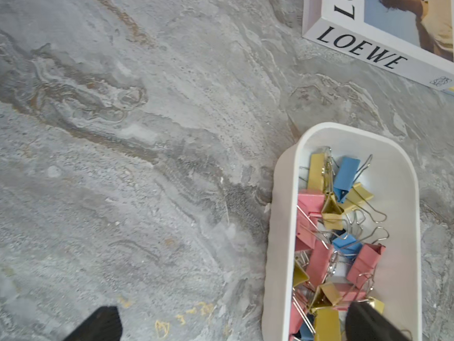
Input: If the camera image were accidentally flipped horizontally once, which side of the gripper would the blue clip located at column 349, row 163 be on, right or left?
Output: left
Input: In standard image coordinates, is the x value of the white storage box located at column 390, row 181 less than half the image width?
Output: no
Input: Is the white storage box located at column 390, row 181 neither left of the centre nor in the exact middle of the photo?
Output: yes
